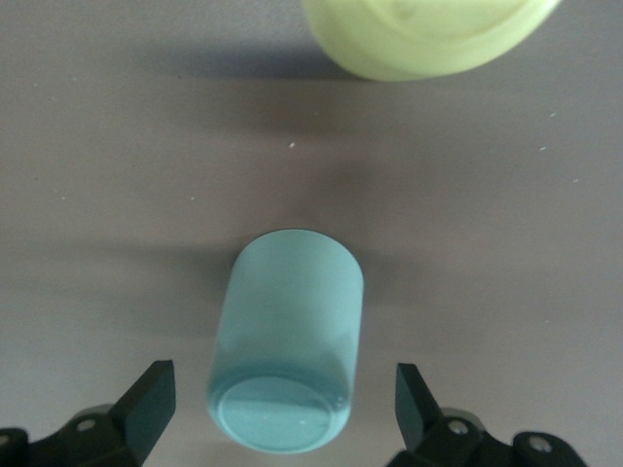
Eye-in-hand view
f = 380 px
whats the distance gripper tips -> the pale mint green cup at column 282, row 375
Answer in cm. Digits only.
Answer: 3.4
